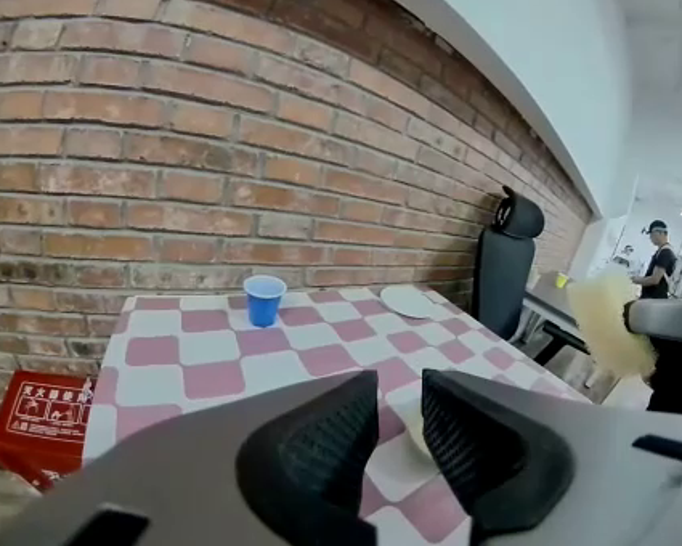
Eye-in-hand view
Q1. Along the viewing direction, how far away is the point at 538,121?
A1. 59.9 cm

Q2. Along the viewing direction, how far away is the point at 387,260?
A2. 71.9 cm

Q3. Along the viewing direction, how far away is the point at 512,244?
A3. 80.7 cm

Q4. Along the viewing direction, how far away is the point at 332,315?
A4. 56.5 cm

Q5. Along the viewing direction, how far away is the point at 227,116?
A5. 39.8 cm

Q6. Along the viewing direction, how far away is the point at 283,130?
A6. 44.9 cm

